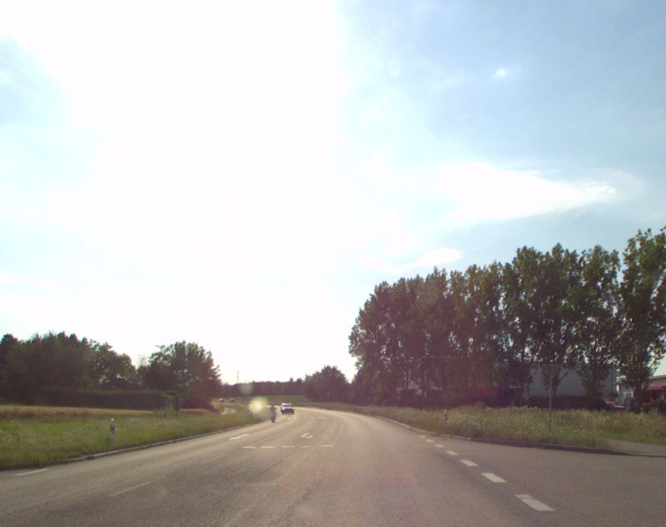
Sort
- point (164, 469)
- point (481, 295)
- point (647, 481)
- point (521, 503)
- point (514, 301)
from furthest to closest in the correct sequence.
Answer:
point (481, 295) > point (514, 301) > point (164, 469) > point (647, 481) > point (521, 503)

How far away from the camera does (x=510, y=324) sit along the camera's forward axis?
7434 cm

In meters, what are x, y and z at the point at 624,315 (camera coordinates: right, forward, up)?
(32.12, 66.71, -5.68)

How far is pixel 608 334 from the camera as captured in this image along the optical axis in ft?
190

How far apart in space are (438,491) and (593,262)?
59.0 meters

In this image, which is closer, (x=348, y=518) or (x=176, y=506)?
(x=348, y=518)

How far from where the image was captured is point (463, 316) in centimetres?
7612

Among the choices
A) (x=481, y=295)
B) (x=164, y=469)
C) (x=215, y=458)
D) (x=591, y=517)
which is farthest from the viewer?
(x=481, y=295)

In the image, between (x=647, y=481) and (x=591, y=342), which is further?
(x=591, y=342)

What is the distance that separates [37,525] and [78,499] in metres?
2.27

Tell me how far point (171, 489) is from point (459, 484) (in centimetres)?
533

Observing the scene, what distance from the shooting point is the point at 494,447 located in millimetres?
19520

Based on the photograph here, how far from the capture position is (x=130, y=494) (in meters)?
10.5

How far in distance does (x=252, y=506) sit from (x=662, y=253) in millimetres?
58624

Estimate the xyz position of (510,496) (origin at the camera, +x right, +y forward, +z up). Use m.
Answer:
(2.84, 9.19, -3.62)

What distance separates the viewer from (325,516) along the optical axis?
791cm

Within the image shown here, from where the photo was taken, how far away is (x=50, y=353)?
66.5 metres

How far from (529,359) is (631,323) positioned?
17662mm

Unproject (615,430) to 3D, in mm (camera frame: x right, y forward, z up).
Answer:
(12227, 25306, -7033)

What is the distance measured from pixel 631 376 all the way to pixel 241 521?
58.2 meters

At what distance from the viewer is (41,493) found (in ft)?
36.0

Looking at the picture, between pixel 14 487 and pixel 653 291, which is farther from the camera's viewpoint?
pixel 653 291

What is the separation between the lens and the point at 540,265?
69.0m
